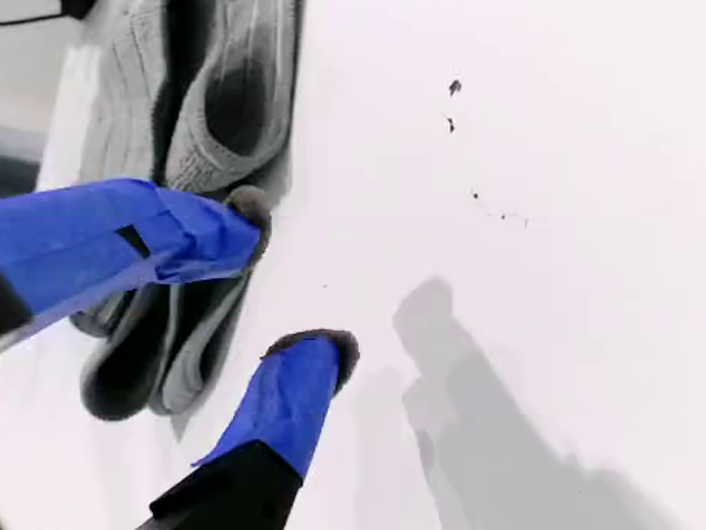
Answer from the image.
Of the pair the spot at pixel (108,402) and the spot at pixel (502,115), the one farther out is the spot at pixel (108,402).
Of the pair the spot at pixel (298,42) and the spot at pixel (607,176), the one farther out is the spot at pixel (298,42).
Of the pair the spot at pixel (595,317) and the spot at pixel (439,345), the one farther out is the spot at pixel (439,345).
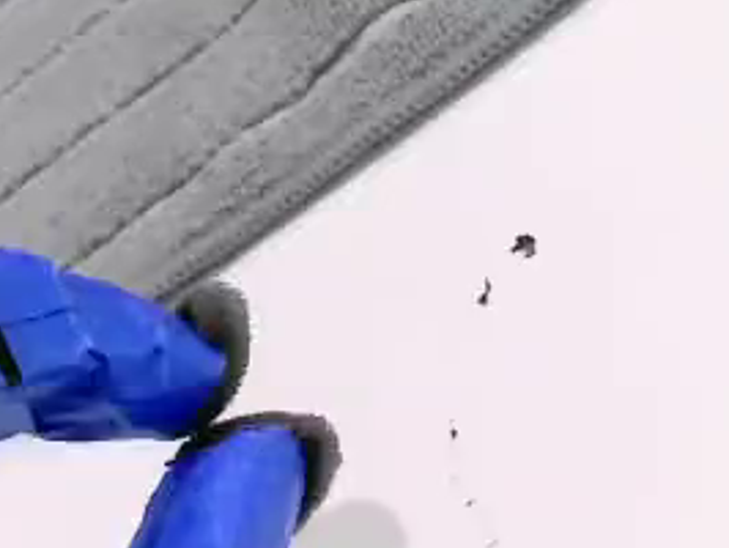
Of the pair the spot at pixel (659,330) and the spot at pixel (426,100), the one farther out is the spot at pixel (426,100).
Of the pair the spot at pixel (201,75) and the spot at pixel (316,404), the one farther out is the spot at pixel (201,75).
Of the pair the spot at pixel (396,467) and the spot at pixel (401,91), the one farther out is the spot at pixel (401,91).
